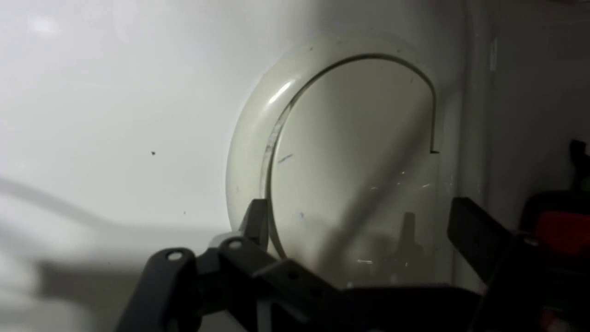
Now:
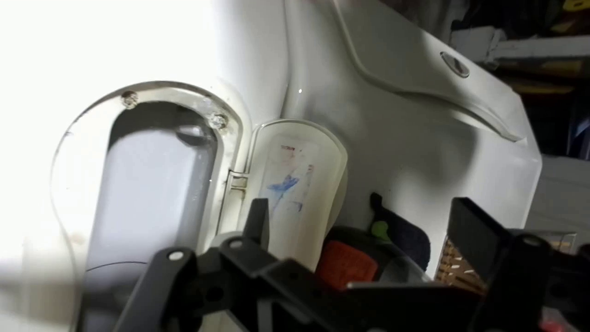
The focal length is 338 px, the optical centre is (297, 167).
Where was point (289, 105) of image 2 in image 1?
[469, 54]
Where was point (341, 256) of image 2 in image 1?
[571, 227]
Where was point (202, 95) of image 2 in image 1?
[388, 64]
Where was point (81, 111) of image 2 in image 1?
[276, 118]
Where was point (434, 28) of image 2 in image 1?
out of view
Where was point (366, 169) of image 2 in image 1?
[561, 113]
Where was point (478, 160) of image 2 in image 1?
out of view
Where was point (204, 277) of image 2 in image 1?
on the gripper
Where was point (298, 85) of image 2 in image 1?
[474, 26]
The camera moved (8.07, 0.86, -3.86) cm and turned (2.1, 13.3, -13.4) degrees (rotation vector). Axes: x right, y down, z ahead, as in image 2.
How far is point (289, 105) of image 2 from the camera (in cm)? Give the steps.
Match in image 1: (469, 54)
Lens distortion: small
Corrected for the turn = (469, 54) rotated by (-2.1, -13.3, 13.4) degrees = (396, 107)
Shift in x = 396 - 289 = 107 px
Pixels from centre = 396 - 297 = 99 px
Depth = (focal length * move right - pixels from centre * move ahead) / shift = (338 * 8.07 - 99 * (-3.86)) / 107 = (2727.66 - (-382.14)) / 107 = 3109.8 / 107 = 29.1 cm
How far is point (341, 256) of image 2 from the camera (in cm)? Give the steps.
Match in image 1: (571, 227)
Lens distortion: small
Corrected for the turn = (571, 227) rotated by (-2.1, -13.3, 13.4) degrees = (443, 277)
Shift in x = 443 - 341 = 102 px
Pixels from centre = 443 - 297 = 146 px
Depth = (focal length * move right - pixels from centre * move ahead) / shift = (338 * 8.07 - 146 * (-3.86)) / 102 = (2727.66 - (-563.56)) / 102 = 3291.22 / 102 = 32.3 cm
